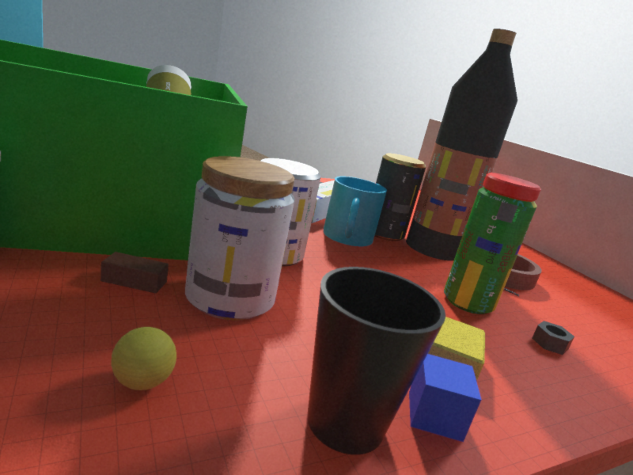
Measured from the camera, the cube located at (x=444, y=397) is 29cm away.
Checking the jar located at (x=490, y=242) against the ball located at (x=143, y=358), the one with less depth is the ball.
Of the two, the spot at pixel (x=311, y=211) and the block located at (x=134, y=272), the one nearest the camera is the block located at (x=134, y=272).
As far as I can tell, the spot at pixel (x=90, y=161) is 40cm from the camera.
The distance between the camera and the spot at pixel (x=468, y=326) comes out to 40cm.
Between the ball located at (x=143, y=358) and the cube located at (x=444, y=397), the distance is 20cm.
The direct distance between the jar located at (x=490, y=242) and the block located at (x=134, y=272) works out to 35cm.
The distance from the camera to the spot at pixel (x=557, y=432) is 33cm.
